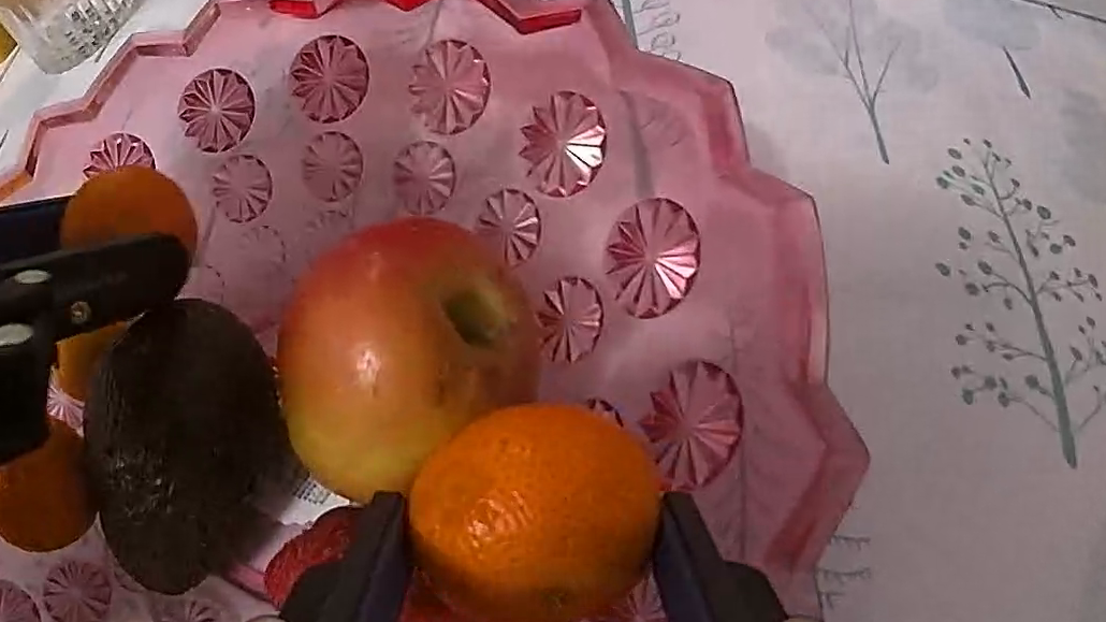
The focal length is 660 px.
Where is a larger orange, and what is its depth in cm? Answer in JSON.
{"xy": [537, 506], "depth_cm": 10.1}
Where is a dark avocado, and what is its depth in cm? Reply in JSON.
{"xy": [185, 423], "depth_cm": 14.4}
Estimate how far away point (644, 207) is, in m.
0.158
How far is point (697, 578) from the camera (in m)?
0.090
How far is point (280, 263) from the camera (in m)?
0.210
